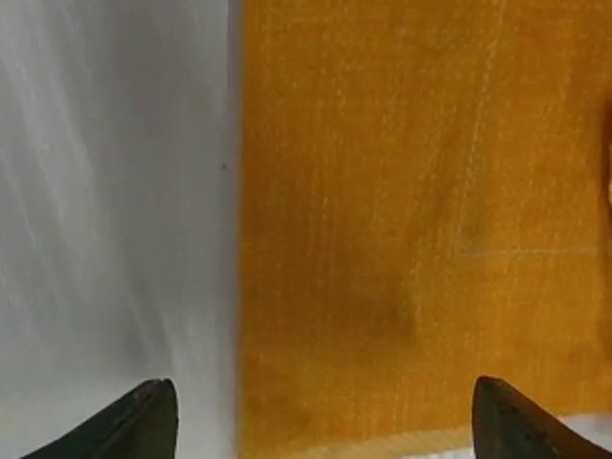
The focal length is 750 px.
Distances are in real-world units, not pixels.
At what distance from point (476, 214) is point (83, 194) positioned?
7.7 cm

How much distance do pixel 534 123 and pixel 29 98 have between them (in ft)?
0.309

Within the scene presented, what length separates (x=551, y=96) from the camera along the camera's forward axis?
15.0 cm

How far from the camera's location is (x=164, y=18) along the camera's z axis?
0.422 feet

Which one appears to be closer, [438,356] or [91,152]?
[91,152]

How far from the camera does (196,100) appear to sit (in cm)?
13.5

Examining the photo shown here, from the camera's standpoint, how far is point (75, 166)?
13.4 centimetres

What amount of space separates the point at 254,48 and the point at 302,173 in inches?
0.95

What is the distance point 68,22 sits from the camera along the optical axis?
125 millimetres

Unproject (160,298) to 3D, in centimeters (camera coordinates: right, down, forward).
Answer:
(-2.8, 1.4, 14.7)

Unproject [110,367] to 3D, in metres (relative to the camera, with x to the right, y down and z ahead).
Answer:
(-0.039, 0.028, 0.149)

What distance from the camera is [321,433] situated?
0.165 m

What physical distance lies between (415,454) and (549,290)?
0.162 ft

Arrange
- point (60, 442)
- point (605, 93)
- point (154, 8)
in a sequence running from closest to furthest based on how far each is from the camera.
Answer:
point (60, 442), point (154, 8), point (605, 93)

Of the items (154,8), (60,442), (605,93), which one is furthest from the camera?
(605,93)

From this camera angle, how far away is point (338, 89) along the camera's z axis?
139 millimetres

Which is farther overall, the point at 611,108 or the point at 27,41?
the point at 611,108

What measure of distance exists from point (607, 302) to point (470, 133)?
0.180 ft

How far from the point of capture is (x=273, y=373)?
0.157 metres

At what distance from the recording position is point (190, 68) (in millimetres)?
132

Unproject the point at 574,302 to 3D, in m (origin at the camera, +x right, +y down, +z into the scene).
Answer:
(0.060, 0.016, 0.167)

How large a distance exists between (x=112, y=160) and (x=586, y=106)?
0.093 meters

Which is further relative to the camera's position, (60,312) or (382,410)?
(382,410)
